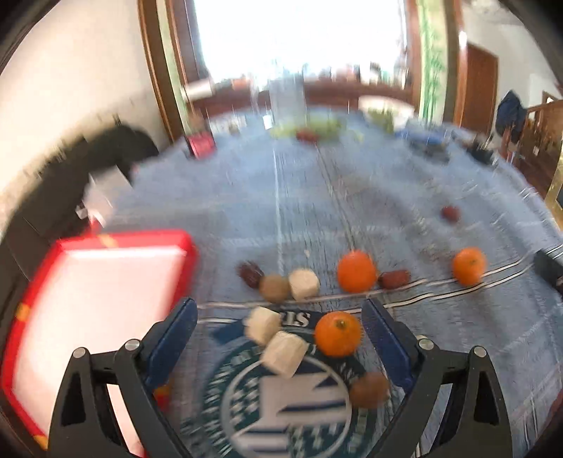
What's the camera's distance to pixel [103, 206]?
Approximately 545 mm.

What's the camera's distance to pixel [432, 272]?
Approximately 163 mm.

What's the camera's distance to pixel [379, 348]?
Approximately 82 mm.

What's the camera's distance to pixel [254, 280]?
Approximately 177 mm.

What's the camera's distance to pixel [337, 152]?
Approximately 348 mm.

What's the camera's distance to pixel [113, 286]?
Approximately 180 mm.

